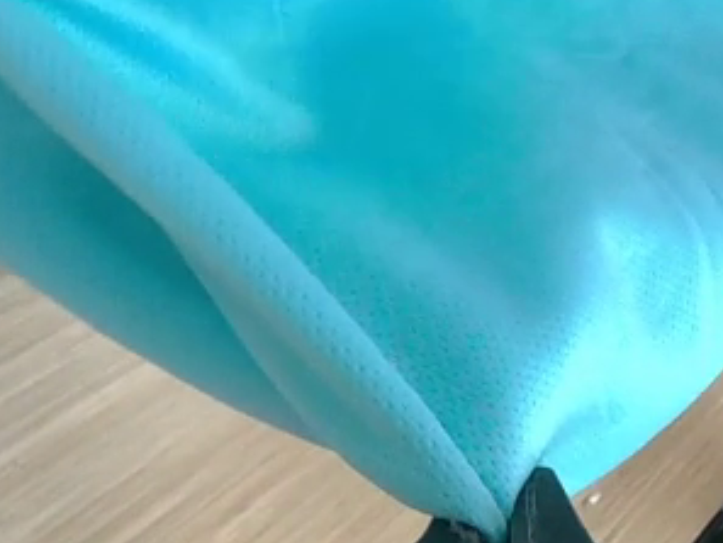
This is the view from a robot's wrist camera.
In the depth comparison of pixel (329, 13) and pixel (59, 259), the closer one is pixel (59, 259).
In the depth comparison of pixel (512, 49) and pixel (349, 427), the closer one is pixel (349, 427).
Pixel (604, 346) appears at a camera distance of 14.9 cm.
